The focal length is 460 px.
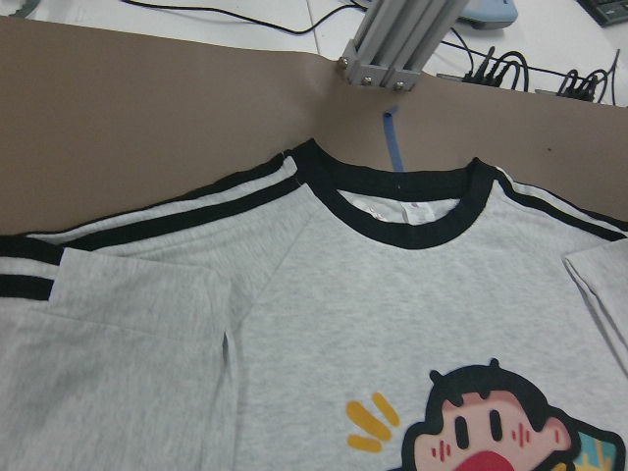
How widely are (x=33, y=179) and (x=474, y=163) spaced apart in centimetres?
33.8

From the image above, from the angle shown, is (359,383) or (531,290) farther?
(531,290)

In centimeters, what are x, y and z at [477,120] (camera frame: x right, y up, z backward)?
(16.0, 11.6, -44.7)

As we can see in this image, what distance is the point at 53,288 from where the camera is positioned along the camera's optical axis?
0.251 m

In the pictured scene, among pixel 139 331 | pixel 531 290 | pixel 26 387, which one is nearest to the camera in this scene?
pixel 26 387

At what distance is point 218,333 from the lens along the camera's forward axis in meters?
0.269

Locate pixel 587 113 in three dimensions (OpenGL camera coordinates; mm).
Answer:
(312, 143, -520)

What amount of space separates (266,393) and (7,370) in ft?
0.437

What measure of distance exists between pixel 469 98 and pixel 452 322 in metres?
0.247

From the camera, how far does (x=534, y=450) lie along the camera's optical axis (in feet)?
0.988

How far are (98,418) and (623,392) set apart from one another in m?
0.368

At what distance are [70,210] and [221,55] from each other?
0.181 m

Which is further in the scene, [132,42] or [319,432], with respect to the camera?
[132,42]

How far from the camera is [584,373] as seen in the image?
0.345m

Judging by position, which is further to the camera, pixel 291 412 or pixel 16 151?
pixel 16 151

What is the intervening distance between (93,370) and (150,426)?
42mm

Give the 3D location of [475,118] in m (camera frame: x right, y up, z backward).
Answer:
(0.158, 0.118, -0.447)

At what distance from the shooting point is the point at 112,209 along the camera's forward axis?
28.6 cm

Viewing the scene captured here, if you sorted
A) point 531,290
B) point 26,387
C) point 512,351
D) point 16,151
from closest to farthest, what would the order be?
point 26,387 < point 16,151 < point 512,351 < point 531,290

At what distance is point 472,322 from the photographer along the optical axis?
0.333 meters

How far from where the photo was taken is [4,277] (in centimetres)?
24.4

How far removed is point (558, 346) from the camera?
0.349 metres

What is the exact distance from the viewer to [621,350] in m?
0.367
